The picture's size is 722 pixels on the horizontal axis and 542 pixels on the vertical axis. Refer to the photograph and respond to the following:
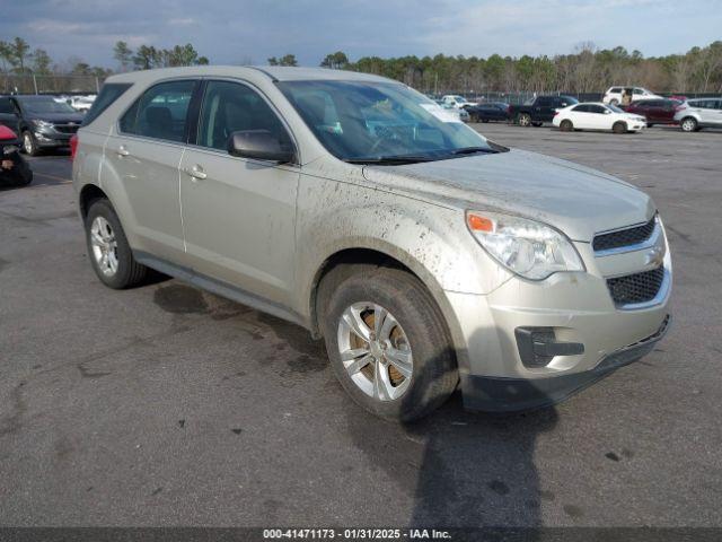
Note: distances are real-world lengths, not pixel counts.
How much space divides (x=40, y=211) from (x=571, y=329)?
8640 mm

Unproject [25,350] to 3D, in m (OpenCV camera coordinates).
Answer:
(-2.31, 0.55, 4.13)

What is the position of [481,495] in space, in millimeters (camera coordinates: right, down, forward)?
(533, 993, 2662)

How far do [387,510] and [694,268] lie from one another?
492 centimetres

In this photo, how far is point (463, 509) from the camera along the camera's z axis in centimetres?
257

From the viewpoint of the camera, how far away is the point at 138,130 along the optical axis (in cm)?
473

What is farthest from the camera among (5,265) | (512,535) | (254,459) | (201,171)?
(5,265)

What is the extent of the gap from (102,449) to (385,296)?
159cm

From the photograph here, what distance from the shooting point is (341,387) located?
3615 millimetres

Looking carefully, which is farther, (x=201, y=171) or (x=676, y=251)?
(x=676, y=251)

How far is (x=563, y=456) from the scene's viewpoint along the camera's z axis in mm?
2936

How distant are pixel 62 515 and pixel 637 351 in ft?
8.98

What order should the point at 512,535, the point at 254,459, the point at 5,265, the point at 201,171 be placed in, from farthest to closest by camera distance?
the point at 5,265 → the point at 201,171 → the point at 254,459 → the point at 512,535

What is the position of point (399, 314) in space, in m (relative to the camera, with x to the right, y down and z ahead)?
(0.19, 0.21, 2.93)

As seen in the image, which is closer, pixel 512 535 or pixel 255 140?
pixel 512 535

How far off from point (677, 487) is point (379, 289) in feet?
5.32

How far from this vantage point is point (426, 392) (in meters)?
2.95

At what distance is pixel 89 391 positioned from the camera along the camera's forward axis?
355 centimetres

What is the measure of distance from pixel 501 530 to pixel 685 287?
3.92 m

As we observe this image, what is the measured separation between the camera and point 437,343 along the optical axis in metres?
2.87

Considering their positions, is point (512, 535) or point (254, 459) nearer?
point (512, 535)

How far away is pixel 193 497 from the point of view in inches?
104

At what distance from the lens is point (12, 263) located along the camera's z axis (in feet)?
20.6
